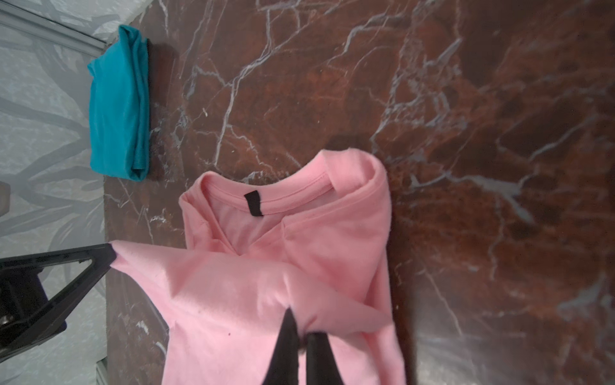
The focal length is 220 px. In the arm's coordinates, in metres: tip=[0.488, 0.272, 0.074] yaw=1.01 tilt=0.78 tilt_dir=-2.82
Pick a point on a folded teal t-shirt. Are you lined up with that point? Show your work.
Folded teal t-shirt: at (116, 113)
Going straight down, the gripper lands at: (353, 274)
Gap right in the image ≈ -0.356 m
Gap up in the image ≈ 0.163 m
Image right, in the arm's axes = (cos(yaw), sin(yaw)) = (cos(1.01), sin(1.01)) = (0.532, 0.847)
Image up, in the arm's axes = (-sin(yaw), cos(yaw)) = (-0.847, 0.532)
Move = gap right × image right + gap up × image up = -0.356 × (0.532, 0.847) + 0.163 × (-0.847, 0.532) = (-0.327, -0.215) m
Goal = tip + move = (0.488, 0.272) + (-0.327, -0.215) = (0.161, 0.057) m
Length of the move = √((-0.327)² + (-0.215)²) = 0.391 m
Lined up (within 0.02 m)? 0.391 ≥ 0.02, so no
